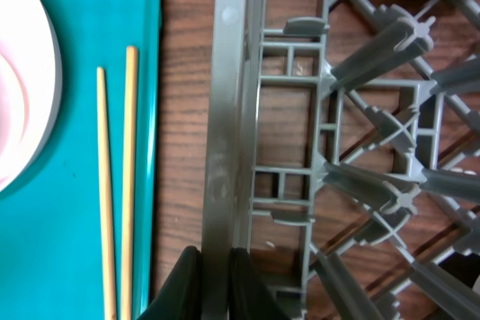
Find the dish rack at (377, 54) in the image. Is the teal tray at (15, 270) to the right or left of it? left
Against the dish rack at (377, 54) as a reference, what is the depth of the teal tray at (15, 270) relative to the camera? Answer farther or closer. farther
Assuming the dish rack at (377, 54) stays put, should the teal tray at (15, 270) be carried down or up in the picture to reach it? up
